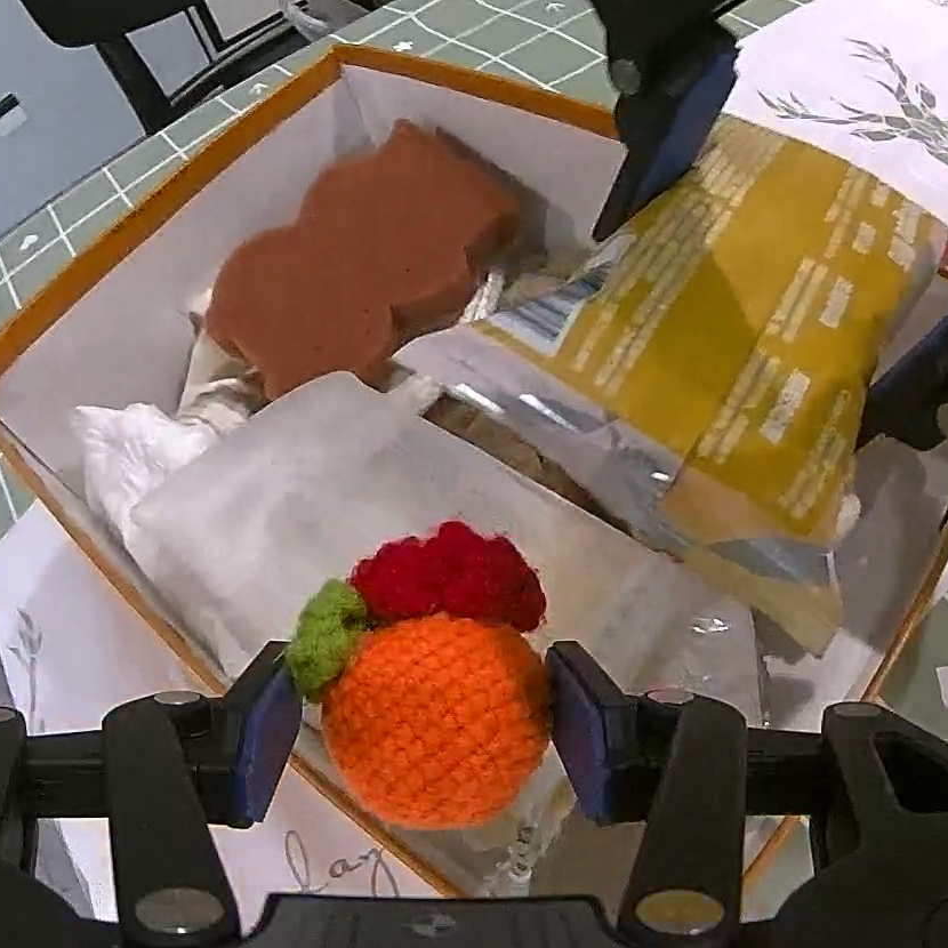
- If the wrist turned the camera away from the box at 63,354, would it be turning right or left?
= right
- Looking at a transparency of this image from its reverse side, is the box at 63,354 to the right or left?
= right
- Sorting the brown sponge and the crocheted orange at 425,679 by pixel row counted from the top, smallest first, which ends up first in the list: the brown sponge or the crocheted orange at 425,679?
= the brown sponge
- Moving straight at a fixed speed, which of the crocheted orange at 425,679 or the brown sponge would take the camera more seconds to touch?
= the brown sponge
